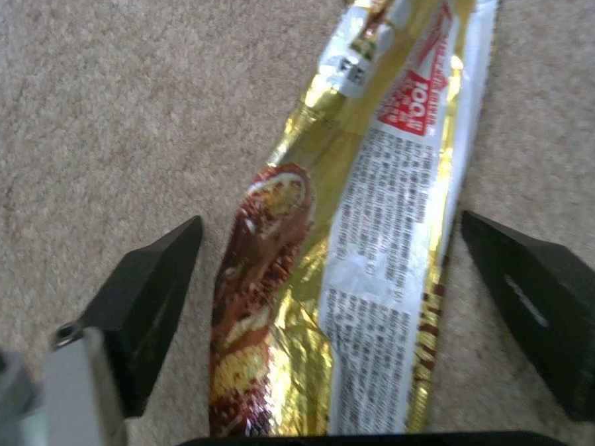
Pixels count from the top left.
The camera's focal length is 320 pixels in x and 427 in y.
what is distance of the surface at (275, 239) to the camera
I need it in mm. about 109 millimetres
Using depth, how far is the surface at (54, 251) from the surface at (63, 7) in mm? about 89 millimetres
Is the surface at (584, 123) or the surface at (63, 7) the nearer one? the surface at (584, 123)
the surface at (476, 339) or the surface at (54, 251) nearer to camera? the surface at (476, 339)
